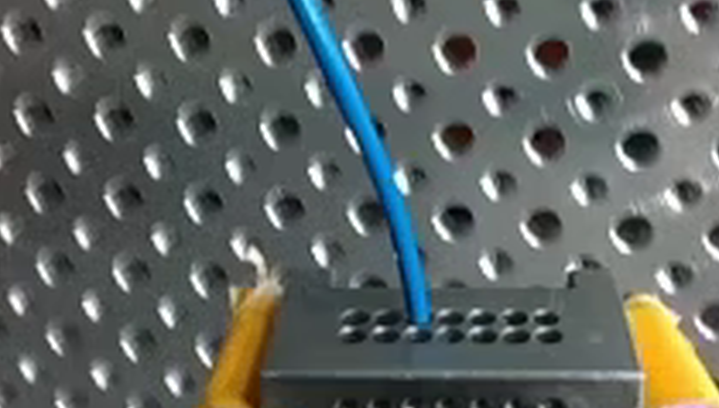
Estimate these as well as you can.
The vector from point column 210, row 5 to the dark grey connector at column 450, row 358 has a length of 140 mm.
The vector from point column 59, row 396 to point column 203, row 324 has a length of 49 mm.
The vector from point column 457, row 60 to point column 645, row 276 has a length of 65 mm.
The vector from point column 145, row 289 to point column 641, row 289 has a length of 121 mm.
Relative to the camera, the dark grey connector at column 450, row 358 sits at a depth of 111 mm.
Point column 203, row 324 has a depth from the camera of 261 mm.
